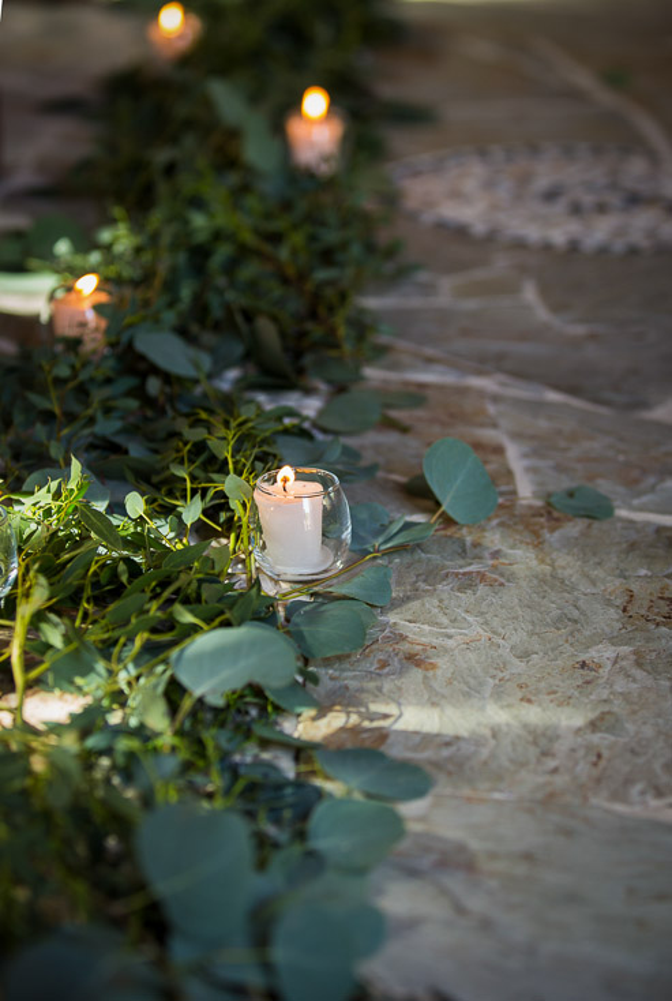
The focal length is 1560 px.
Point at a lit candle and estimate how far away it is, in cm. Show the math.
Pixel: (292, 524)
Opposite edges: (282, 467), (301, 573)
Size in the image = √((301 - 282)² + (573 - 467)²) = 108 px
Real size ≈ 6.4 cm
Distance from the camera = focal length × real size / size in the image = 1560 × 6.4 / 108 = 92.4 cm
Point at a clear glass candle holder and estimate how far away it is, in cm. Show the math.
Pixel: (300, 525)
Opposite edges: (299, 467), (301, 580)
Size in the image = √((301 - 299)² + (580 - 467)²) = 113 px
Real size ≈ 6.7 cm
Distance from the camera = focal length × real size / size in the image = 1560 × 6.7 / 113 = 92.5 cm
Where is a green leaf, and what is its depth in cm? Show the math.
Pixel: (199, 869)
Opposite edges: (171, 805), (229, 940)
Size in the image = √((229 - 171)² + (940 - 805)²) = 147 px
Real size ≈ 6.5 cm
Distance from the camera = focal length × real size / size in the image = 1560 × 6.5 / 147 = 69.0 cm
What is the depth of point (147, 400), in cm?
113.3
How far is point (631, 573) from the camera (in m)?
0.98
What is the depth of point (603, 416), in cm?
121.1
